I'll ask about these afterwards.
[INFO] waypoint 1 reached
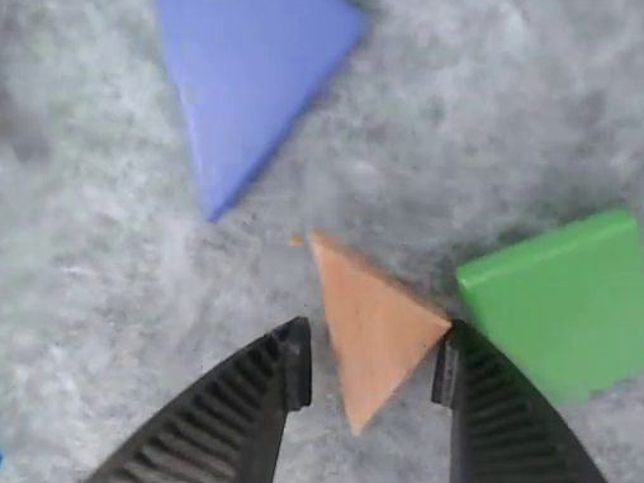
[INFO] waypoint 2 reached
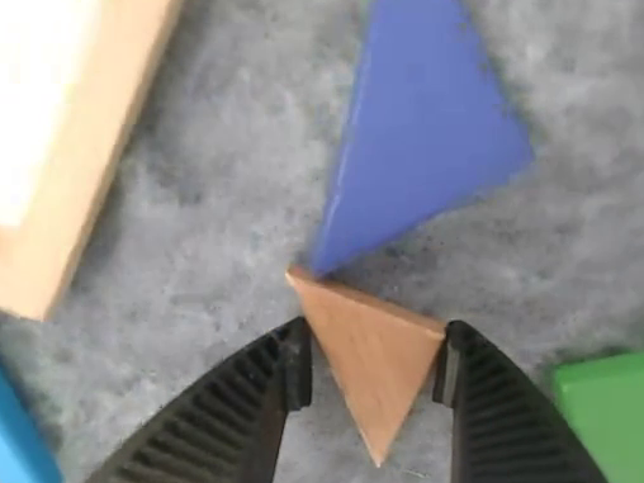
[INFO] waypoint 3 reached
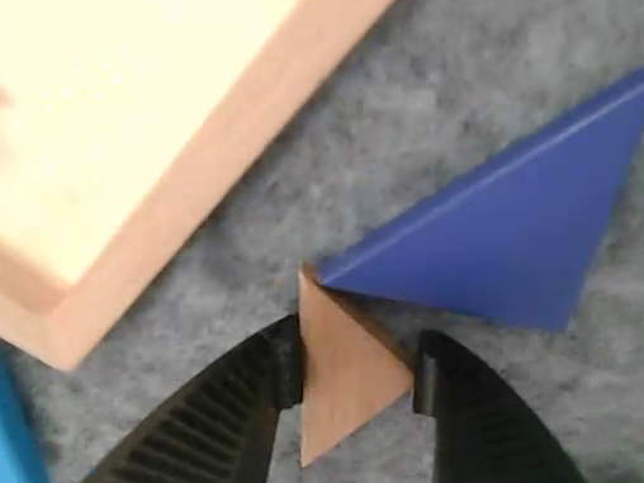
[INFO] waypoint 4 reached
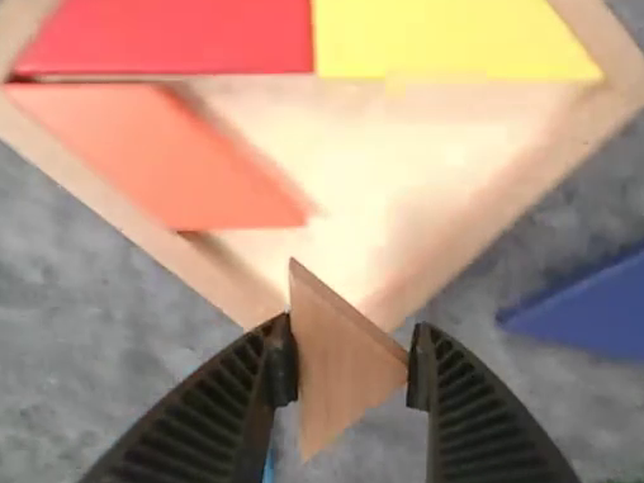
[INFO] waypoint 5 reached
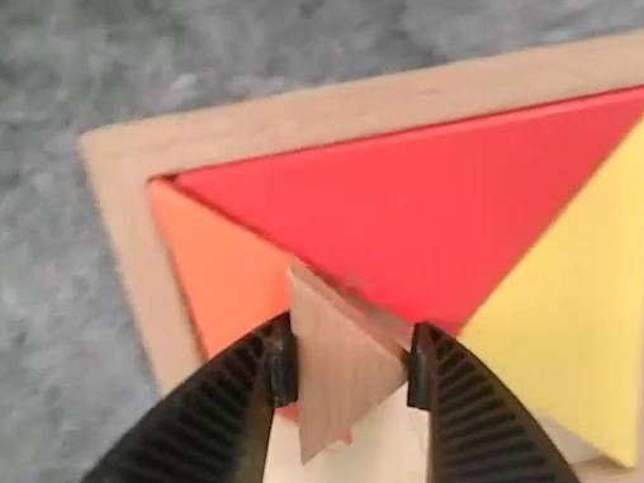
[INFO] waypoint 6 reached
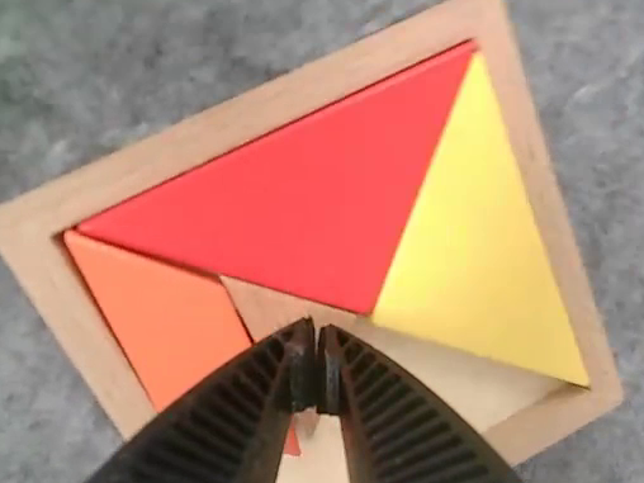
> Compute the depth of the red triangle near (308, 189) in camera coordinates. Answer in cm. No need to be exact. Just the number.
14
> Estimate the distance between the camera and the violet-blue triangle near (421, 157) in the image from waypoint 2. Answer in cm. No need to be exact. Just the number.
11
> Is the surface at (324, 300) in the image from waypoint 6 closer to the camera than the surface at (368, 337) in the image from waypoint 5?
Nope
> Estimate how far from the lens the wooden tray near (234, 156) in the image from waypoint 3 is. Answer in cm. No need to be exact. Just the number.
10
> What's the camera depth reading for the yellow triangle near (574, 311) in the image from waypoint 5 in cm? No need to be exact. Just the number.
14
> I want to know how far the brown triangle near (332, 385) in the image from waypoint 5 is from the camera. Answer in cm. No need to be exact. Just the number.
12
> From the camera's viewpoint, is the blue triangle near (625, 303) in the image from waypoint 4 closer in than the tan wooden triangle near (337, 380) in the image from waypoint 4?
Nope
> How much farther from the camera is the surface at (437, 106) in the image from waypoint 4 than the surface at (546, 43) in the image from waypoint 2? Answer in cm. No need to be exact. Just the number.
5
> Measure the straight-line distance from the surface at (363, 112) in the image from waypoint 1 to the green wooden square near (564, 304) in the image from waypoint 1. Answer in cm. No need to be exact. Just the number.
6
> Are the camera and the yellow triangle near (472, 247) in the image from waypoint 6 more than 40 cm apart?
Nope
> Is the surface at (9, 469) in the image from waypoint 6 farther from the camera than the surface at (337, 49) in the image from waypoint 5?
Yep
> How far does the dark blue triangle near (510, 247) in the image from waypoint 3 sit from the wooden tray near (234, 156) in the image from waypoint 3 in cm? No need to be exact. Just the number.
6
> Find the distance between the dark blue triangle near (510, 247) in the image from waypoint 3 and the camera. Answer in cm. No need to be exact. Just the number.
12
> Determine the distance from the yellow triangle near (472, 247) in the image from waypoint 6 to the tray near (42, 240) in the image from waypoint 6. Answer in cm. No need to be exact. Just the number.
10
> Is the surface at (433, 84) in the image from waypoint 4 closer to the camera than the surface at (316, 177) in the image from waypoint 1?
Nope
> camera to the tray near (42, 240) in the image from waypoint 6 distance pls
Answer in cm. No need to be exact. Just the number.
13
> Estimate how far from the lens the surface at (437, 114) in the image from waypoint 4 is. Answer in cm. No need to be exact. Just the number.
15
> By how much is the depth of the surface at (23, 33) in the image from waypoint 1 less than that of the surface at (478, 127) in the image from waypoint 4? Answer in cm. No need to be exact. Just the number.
5
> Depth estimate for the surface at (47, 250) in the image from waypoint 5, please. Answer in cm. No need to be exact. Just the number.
13
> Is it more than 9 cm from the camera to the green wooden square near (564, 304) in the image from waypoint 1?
Yep
